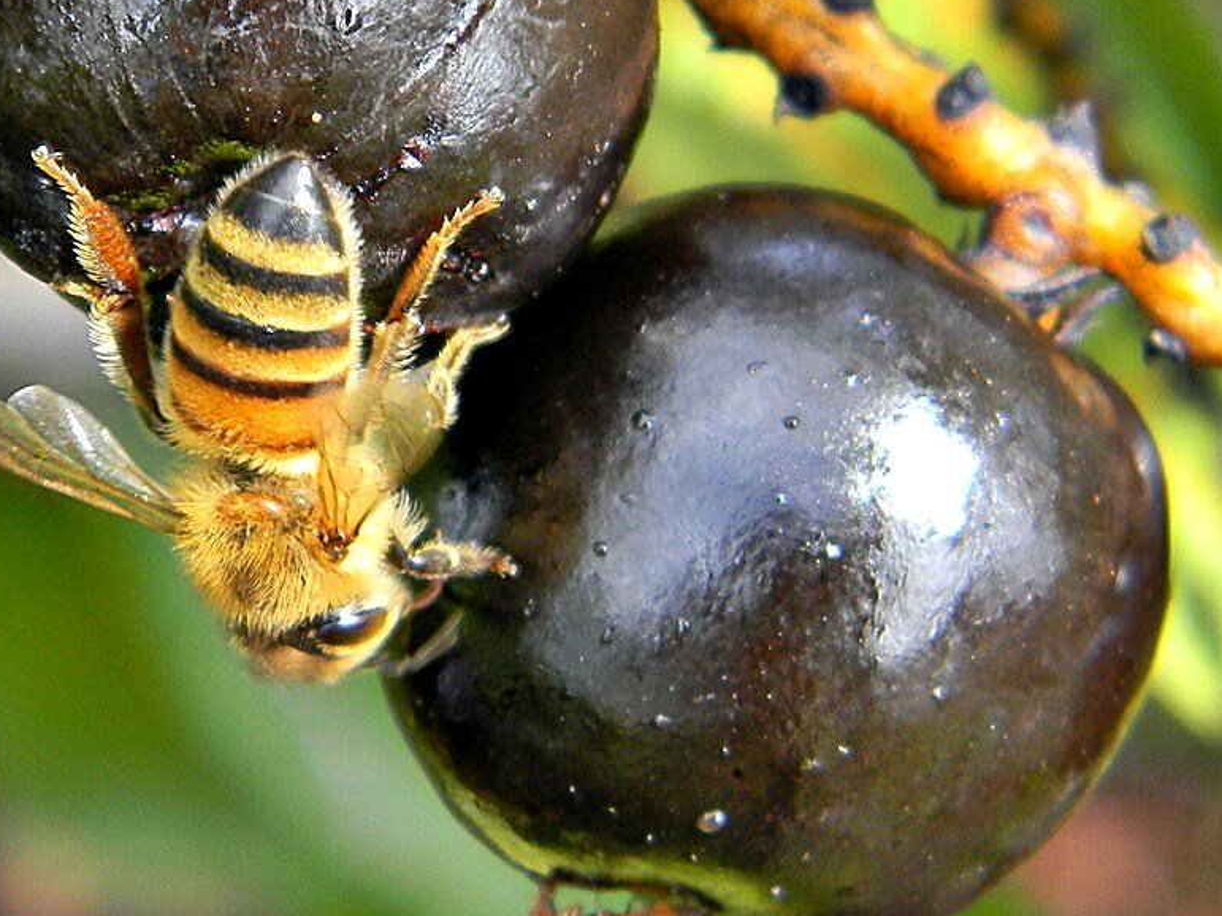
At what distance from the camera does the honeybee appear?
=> 0.073 m
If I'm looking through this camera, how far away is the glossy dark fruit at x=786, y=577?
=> 0.071 m
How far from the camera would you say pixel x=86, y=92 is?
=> 0.067 m
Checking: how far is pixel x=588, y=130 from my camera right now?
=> 0.070 m
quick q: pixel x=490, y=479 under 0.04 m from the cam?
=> No
